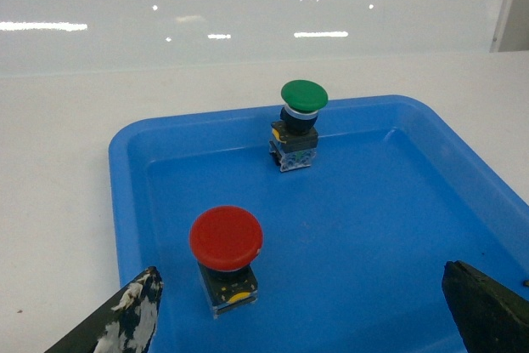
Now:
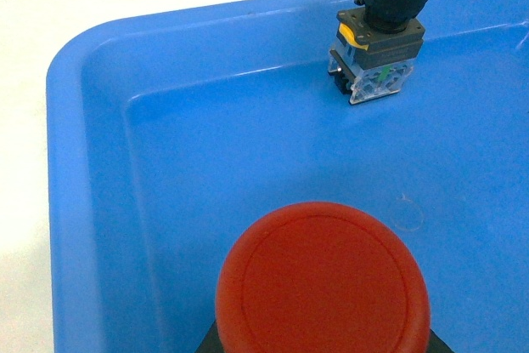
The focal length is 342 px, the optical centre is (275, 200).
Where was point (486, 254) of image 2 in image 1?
[348, 255]
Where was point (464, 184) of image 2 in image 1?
[342, 218]
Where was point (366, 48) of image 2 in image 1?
[285, 142]
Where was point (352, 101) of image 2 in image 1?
[281, 170]
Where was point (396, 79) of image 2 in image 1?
[307, 158]
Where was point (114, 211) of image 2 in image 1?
[144, 221]
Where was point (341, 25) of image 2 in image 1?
[273, 129]
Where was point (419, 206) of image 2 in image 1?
[314, 228]
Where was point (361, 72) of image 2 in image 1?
[284, 154]
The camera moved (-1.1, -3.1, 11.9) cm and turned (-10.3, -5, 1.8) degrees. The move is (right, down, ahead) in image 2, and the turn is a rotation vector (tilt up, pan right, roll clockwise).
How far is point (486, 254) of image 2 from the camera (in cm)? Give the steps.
Same point in image 1: (348, 255)
Lens distortion: small
Without the rotation = (348, 255) rotated by (10.3, 5, -1.8) degrees = (380, 191)
Parallax in x = 380 − 486 = -106 px
Pixels from centre = 380 − 275 = 105 px
Depth = (focal length × move right − pixels from centre × move ahead) ÷ parallax = (342 × (-1.1) − 105 × 11.9) ÷ (-106) = (-376.2 − 1249.5) ÷ (-106) = -1625.7 ÷ (-106) = 15.3 cm
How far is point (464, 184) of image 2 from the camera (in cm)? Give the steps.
Same point in image 1: (342, 218)
Lens distortion: small
Without the rotation = (342, 218) rotated by (10.3, 5, -1.8) degrees = (374, 153)
Parallax in x = 374 − 464 = -90 px
Pixels from centre = 374 − 275 = 99 px
Depth = (focal length × move right − pixels from centre × move ahead) ÷ parallax = (342 × (-1.1) − 99 × 11.9) ÷ (-90) = (-376.2 − 1178.1) ÷ (-90) = -1554.3 ÷ (-90) = 17.3 cm
